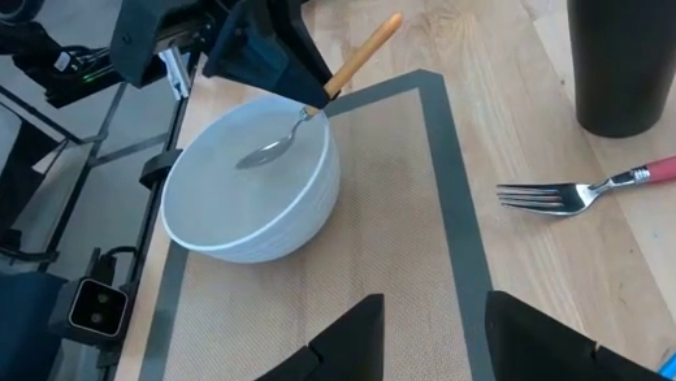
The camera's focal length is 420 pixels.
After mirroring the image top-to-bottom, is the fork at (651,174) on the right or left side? right
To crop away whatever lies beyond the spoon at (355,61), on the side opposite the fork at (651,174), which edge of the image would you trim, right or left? left
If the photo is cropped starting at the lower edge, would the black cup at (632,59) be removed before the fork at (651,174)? no
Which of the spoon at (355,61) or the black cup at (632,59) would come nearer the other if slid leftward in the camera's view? the black cup
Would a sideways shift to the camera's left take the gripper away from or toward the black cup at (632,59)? away from
